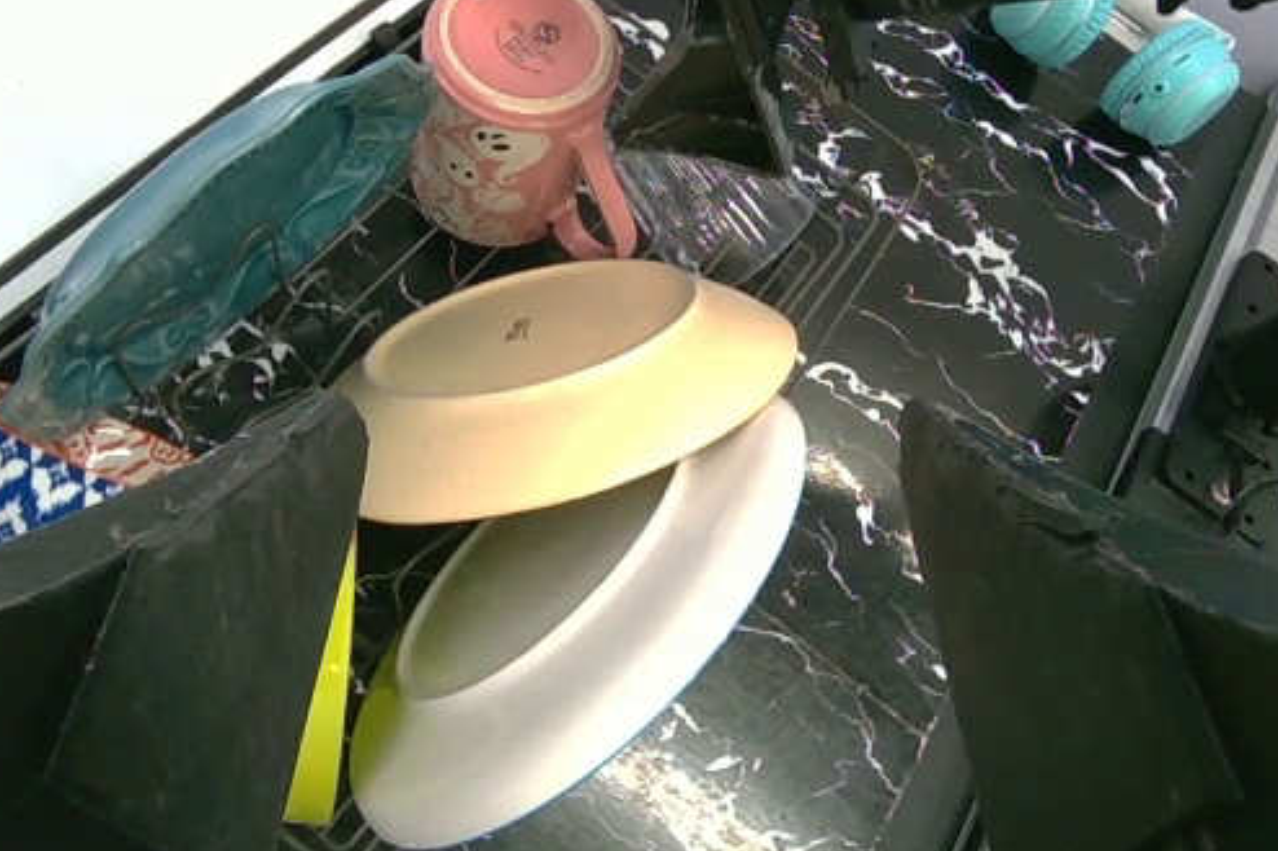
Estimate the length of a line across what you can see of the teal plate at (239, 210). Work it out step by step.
Physical span ~ 17.5 cm
Edges: (3, 404), (415, 66)
Span in the image = sqrt((415 - 3)**2 + (404 - 66)**2) = 533 px
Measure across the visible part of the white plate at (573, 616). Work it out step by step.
Physical span ~ 18.7 cm
Edges: (363, 810), (796, 413)
Span in the image = sqrt((796 - 363)**2 + (810 - 413)**2) = 587 px
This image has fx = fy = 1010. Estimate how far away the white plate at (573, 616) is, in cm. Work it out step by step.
Distance = focal length * physical span / span in the image = 1010 * 18.7 / 587 = 32.2 cm
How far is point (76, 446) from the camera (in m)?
0.414
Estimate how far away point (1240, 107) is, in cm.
74.6
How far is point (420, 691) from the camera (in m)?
0.325
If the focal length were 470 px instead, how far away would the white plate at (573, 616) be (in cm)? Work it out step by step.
Distance = focal length * physical span / span in the image = 470 * 18.7 / 587 = 15.0 cm
